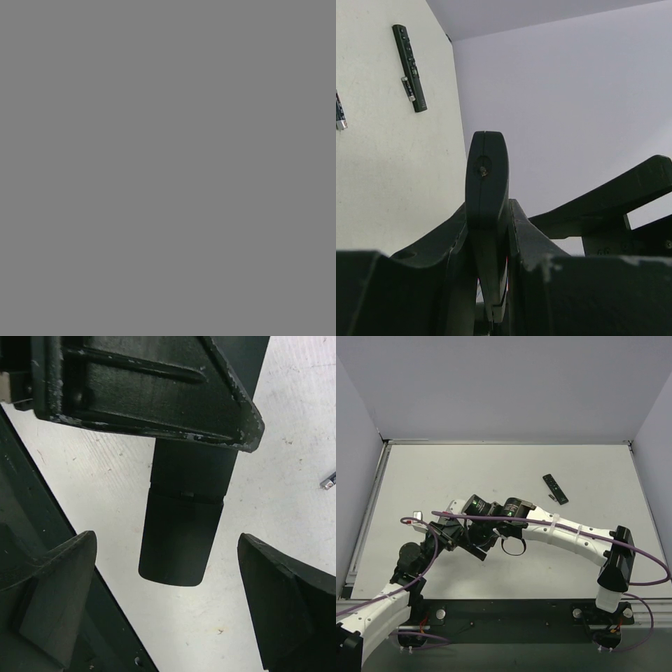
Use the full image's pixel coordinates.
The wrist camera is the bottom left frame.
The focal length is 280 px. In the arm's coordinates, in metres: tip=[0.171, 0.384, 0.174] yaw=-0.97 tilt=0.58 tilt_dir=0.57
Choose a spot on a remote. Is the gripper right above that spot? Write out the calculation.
Remote: pixel (183, 525)
Going straight down, the gripper lands at: (165, 537)
Error right in the picture ≈ 0.009 m
Error up in the picture ≈ 0.011 m
Picture right, in the arm's axes = (cos(yaw), sin(yaw)) = (cos(-0.97), sin(-0.97)) = (0.565, -0.825)
Picture up, in the arm's axes = (-sin(yaw), cos(yaw)) = (0.825, 0.565)
Move = error right × picture right + error up × picture up = 0.009 × (0.565, -0.825) + 0.011 × (0.825, 0.565) = (0.014, -0.001) m
Goal = tip + move = (0.171, 0.384) + (0.014, -0.001) = (0.185, 0.383) m
Length of the move = √(0.014² + (-0.001)²) = 0.014 m
Lined up (within 0.02 m)? 0.014 < 0.02, so yes
